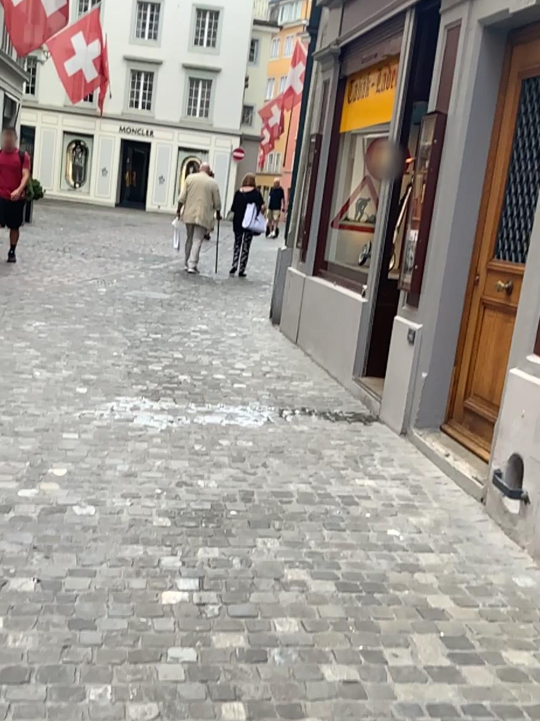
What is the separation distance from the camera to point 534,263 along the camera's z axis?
4.16 metres

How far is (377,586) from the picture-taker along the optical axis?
3.53 m

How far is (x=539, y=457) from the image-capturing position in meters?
3.96

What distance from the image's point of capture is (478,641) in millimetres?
3153

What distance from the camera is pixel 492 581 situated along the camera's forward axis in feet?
12.1

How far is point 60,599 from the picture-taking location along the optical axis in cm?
316

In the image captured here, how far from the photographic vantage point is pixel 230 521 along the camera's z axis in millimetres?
4051

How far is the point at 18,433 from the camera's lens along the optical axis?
4.94 metres

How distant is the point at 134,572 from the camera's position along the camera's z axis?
3441 millimetres

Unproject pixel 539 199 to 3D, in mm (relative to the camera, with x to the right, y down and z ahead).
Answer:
(1140, -681, 4180)

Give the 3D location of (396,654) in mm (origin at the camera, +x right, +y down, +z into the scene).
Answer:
(392, 915, 2997)

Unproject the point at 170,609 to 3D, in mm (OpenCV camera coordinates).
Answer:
(-326, 815, 3175)
